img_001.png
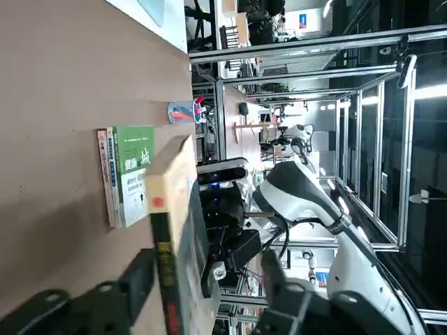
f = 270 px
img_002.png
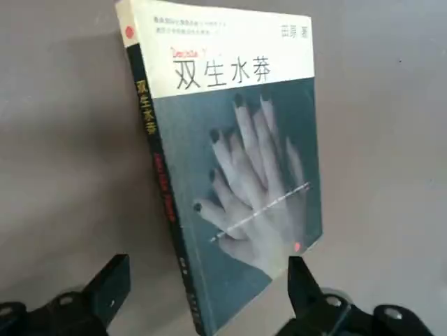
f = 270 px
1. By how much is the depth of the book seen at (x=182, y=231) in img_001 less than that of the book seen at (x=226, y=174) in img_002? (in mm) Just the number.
45
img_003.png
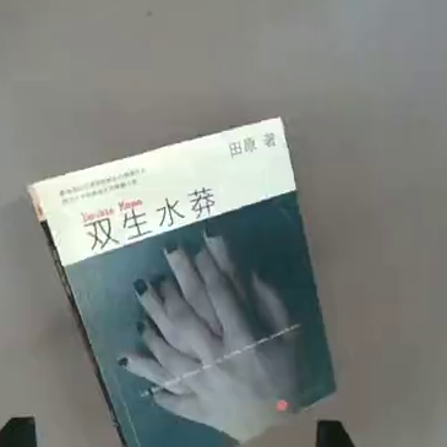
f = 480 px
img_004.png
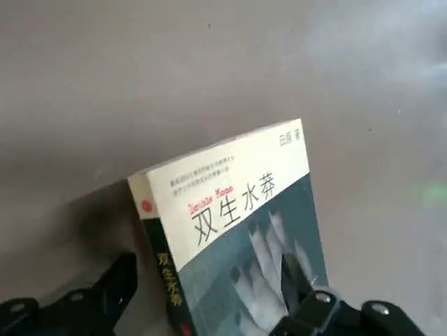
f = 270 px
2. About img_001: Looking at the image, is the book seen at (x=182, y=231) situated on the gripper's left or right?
left
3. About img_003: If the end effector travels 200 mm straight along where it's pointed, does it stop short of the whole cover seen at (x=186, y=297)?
no
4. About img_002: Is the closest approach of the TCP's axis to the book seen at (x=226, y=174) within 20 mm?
no
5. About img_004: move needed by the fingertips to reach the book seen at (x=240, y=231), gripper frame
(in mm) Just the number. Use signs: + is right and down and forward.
18, -11, 17
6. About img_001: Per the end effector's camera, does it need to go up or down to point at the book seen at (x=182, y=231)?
up
